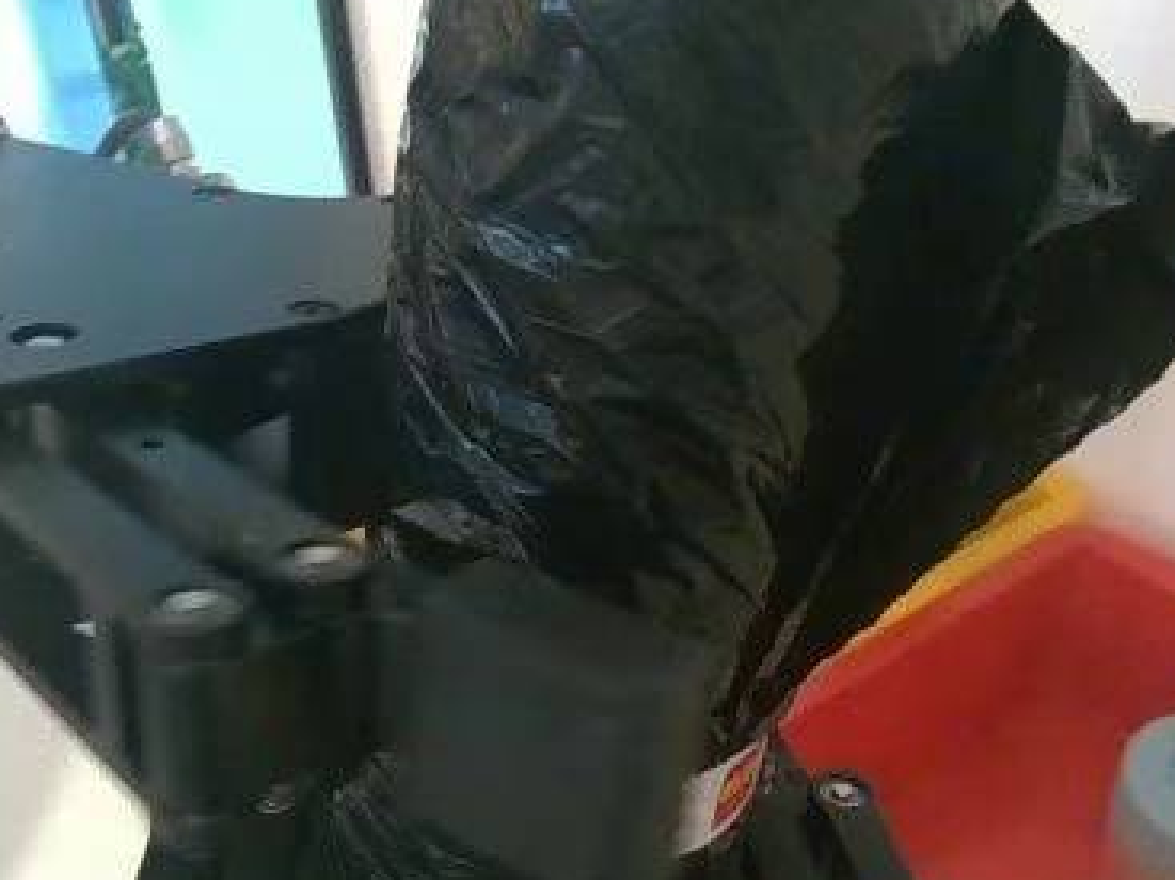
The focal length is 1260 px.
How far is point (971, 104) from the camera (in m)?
0.078
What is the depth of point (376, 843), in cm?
11.9
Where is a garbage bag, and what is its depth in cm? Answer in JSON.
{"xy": [786, 244], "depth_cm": 7.9}
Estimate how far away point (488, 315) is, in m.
0.087
